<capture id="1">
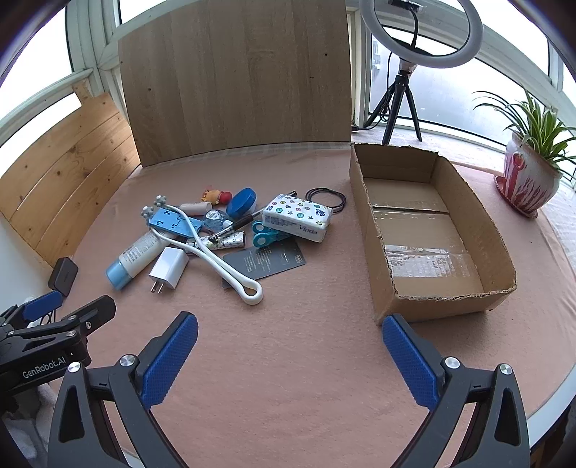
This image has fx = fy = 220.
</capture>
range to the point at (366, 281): 23.5 cm
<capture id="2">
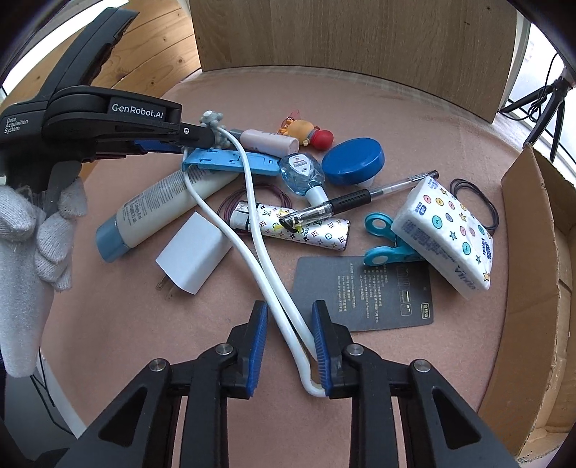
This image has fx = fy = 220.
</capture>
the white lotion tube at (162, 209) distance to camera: 15.6 cm
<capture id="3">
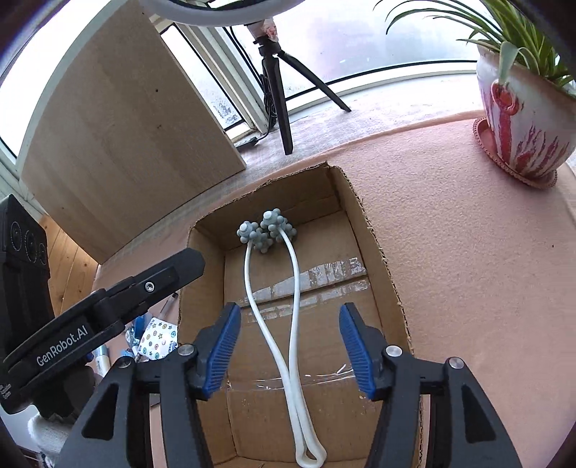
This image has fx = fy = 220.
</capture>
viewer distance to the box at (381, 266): 13.7 cm
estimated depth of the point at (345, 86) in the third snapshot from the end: 36.5 cm
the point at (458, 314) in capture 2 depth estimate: 11.9 cm
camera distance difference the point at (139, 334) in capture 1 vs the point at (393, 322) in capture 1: 11.4 cm
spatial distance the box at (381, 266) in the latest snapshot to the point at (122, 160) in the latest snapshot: 44.4 cm
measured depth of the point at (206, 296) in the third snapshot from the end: 23.9 cm
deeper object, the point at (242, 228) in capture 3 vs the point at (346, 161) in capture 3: The point at (346, 161) in capture 3
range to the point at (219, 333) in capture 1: 21.1 cm
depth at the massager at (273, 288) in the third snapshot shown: 22.1 cm
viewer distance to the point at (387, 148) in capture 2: 18.0 cm
